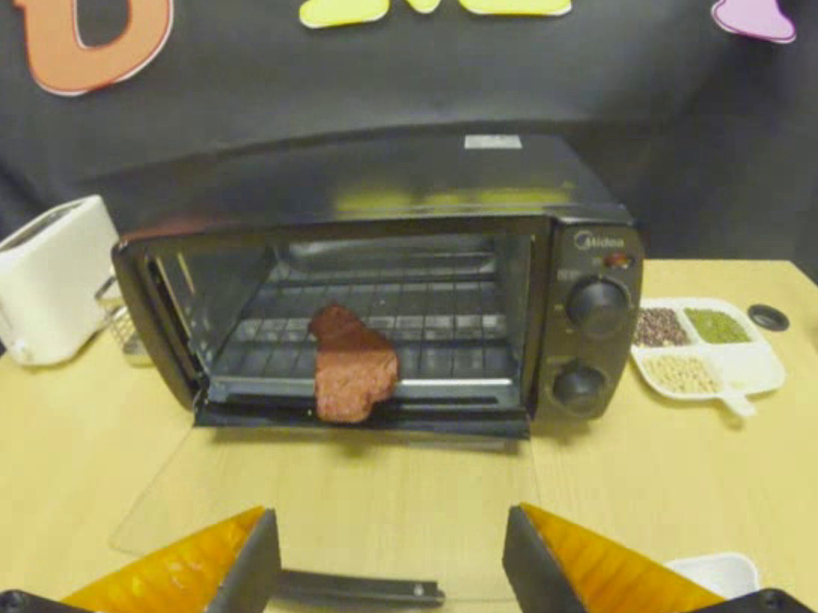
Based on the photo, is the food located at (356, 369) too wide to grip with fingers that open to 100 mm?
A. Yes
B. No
B.
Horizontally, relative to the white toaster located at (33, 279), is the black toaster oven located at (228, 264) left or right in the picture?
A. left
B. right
B.
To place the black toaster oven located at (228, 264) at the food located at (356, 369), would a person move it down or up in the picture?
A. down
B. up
A.
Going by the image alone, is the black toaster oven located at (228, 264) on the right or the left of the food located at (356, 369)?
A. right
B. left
B.
